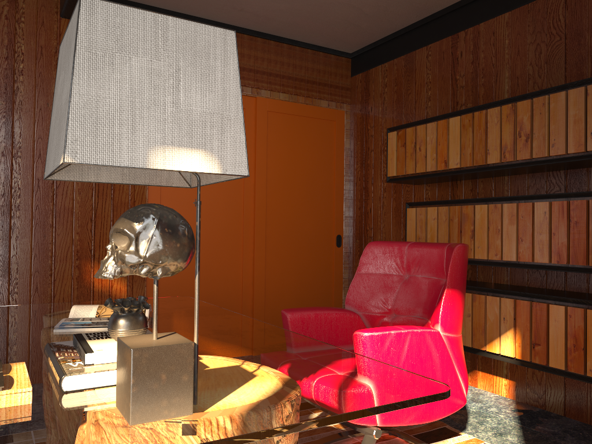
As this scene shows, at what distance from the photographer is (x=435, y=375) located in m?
1.87

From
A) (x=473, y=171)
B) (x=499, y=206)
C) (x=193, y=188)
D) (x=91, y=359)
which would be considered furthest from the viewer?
(x=193, y=188)

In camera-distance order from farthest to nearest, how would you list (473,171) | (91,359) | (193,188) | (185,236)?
(193,188) > (473,171) > (91,359) > (185,236)

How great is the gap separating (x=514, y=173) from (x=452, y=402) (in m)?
1.63

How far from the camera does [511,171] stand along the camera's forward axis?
2.93 meters

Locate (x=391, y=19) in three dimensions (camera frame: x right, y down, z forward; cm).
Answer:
(70, -150, 380)

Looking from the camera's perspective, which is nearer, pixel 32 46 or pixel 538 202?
pixel 538 202

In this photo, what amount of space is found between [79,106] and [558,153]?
2.40 m

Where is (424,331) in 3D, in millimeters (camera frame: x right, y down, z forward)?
(463, 395, 1846)

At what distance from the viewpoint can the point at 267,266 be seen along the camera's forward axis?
13.5 feet

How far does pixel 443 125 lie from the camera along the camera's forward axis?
3190 millimetres

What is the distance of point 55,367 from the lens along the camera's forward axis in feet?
3.97

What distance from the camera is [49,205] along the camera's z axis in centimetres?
329

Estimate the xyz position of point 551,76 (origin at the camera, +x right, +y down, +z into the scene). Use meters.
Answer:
(1.46, -0.83, 2.92)

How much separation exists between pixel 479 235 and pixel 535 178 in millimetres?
483

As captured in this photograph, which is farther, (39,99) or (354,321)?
(39,99)

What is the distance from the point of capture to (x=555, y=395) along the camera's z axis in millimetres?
2863

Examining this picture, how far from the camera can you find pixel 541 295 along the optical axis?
262 centimetres

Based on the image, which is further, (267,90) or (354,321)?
(267,90)

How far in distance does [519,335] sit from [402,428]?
0.79m

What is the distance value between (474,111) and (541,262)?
974 mm

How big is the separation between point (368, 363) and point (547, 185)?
2.06 meters

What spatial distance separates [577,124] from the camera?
2462 millimetres
